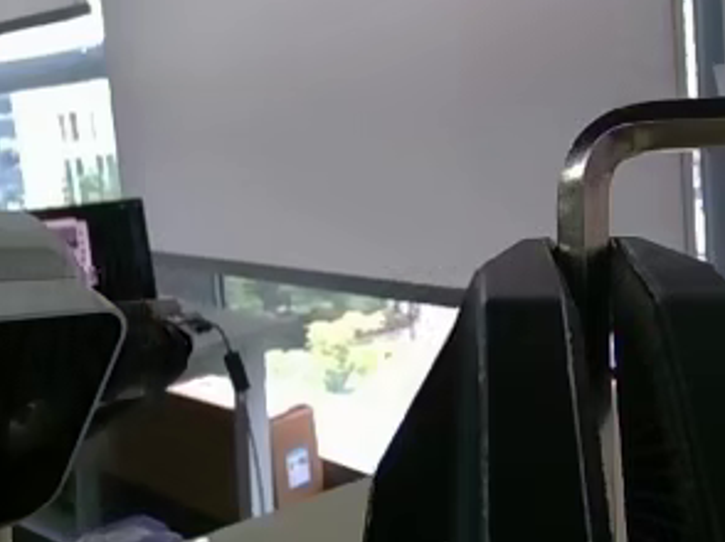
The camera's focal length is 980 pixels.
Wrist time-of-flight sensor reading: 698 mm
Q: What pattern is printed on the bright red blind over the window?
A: The blind isn't bright red; it is plain grey with no visible pattern.
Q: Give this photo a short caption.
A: Gripper with a bent metal tool by a window
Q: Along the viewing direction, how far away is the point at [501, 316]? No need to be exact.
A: 8 cm from the camera.
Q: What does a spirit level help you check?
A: Whether a surface is level or upright
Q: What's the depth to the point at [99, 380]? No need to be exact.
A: Approximately 16 cm.
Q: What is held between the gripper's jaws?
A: A bent metal rod, like a hex key
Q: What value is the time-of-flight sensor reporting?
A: The time-of-flight sensor reports 698 mm.
